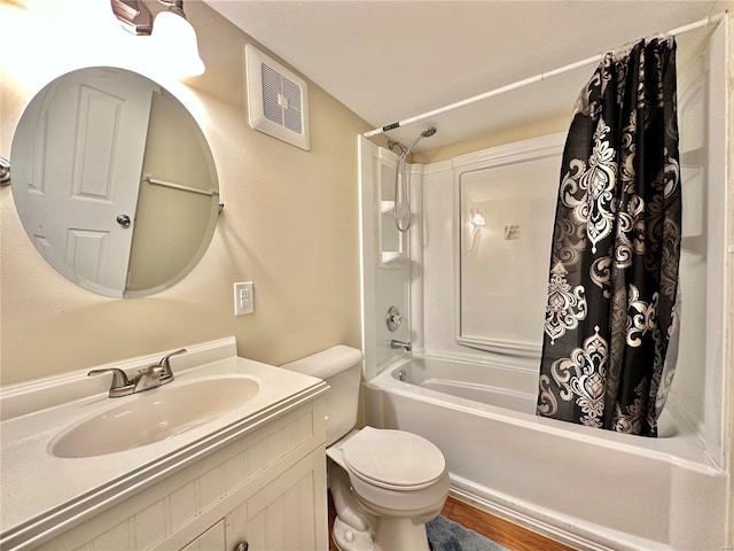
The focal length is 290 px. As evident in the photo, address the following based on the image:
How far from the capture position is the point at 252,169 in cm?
121

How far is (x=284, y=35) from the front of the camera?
3.95 feet

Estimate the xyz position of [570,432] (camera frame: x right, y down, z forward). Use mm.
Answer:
(861, 662, 1224)

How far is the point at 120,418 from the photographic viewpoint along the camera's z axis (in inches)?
29.6

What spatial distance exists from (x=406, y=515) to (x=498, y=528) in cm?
65

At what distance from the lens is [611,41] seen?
50.8 inches

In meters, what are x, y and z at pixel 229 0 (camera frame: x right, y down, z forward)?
(-0.50, -1.00, 1.05)

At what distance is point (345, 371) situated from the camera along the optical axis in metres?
1.43

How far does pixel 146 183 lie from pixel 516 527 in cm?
206

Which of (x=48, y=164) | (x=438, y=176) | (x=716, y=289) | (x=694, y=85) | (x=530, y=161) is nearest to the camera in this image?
(x=48, y=164)

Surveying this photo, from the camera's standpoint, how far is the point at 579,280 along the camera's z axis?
1288 mm

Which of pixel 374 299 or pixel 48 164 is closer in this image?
pixel 48 164

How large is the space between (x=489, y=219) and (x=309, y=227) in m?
1.39

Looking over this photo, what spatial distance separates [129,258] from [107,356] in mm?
289

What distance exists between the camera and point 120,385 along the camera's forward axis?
802 mm

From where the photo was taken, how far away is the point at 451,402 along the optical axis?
1500 millimetres

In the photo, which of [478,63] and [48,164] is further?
[478,63]

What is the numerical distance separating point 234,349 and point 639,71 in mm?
1967

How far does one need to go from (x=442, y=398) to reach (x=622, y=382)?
774 mm

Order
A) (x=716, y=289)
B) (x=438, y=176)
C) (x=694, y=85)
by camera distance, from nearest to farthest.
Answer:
(x=716, y=289)
(x=694, y=85)
(x=438, y=176)

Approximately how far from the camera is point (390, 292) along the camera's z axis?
217 cm

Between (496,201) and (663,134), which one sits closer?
(663,134)

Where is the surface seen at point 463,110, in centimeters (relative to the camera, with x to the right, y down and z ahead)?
(60, -102, 180)
